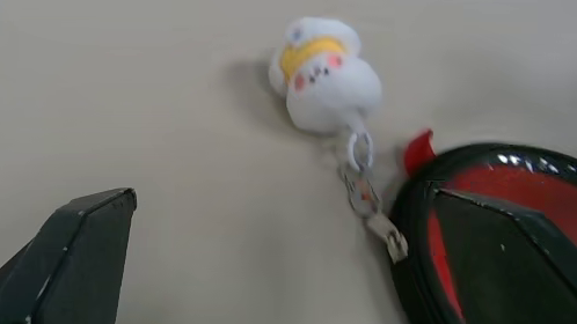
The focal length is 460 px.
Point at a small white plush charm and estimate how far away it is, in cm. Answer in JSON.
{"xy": [331, 88], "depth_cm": 21.9}
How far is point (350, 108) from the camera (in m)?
0.223
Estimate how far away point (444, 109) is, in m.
0.277
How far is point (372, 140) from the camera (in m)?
0.245
